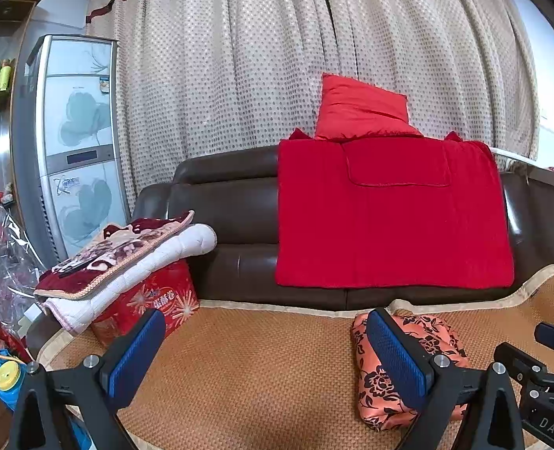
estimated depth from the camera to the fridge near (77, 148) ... 823 millimeters
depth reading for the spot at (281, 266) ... 730 millimeters
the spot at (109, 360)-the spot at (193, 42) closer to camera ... the spot at (109, 360)
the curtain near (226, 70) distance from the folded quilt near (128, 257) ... 943 millimeters
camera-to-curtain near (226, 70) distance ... 937 millimeters
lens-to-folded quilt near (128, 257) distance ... 437 millimeters
